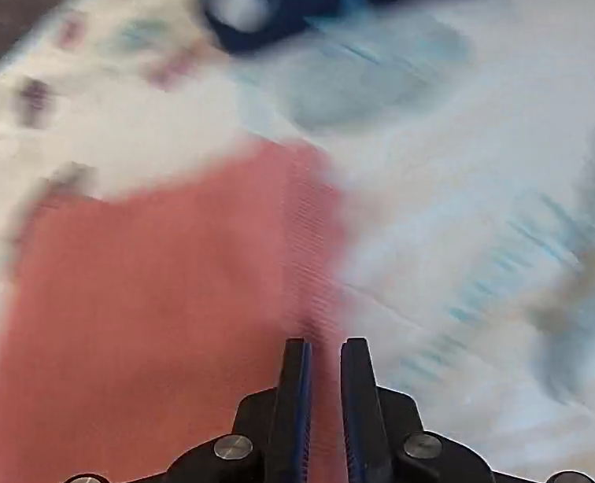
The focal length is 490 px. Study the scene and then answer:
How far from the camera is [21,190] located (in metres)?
0.43

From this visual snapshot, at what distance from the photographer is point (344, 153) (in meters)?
0.22

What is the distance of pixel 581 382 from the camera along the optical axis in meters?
0.12

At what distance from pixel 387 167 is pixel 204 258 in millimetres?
85

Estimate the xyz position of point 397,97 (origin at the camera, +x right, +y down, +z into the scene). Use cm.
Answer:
(4.9, -7.1, 23.0)

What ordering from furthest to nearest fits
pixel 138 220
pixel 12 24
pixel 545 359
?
pixel 12 24
pixel 138 220
pixel 545 359

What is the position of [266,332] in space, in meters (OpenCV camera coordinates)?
(-0.010, 0.030, 0.158)

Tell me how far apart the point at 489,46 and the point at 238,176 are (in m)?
0.15

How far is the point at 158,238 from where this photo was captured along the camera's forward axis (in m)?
0.22

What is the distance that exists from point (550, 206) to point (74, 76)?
77.0cm

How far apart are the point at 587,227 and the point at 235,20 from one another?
252mm

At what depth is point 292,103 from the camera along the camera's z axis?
26.8 centimetres

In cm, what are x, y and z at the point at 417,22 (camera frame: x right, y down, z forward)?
(7.3, -13.6, 27.2)

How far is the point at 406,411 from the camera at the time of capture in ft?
0.30

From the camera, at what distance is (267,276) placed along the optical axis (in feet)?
0.58

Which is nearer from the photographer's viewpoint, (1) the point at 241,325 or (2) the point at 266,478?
(2) the point at 266,478

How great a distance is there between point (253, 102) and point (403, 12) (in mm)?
114

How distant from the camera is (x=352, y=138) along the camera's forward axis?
0.22 m

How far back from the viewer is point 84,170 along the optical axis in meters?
0.36

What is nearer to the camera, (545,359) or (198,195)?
(545,359)

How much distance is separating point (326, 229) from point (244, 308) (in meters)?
0.04

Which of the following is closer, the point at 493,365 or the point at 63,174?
the point at 493,365

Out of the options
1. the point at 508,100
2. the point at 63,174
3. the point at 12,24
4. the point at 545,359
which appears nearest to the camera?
the point at 545,359
